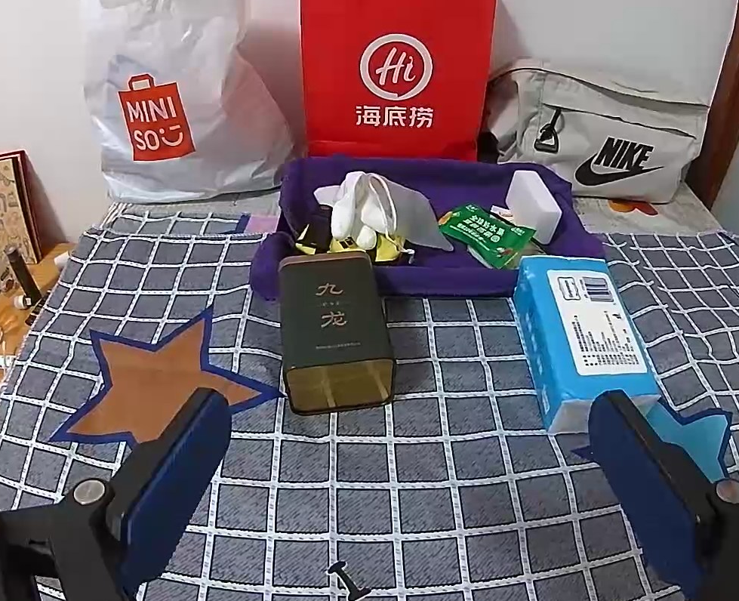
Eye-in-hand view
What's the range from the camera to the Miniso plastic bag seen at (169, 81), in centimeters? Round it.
42 cm
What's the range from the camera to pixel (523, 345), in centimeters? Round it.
41 cm
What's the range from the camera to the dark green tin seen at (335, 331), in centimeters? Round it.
34 cm
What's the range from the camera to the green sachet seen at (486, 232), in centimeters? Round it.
48 cm
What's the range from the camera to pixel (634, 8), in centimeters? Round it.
53 cm
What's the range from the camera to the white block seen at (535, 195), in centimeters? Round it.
49 cm
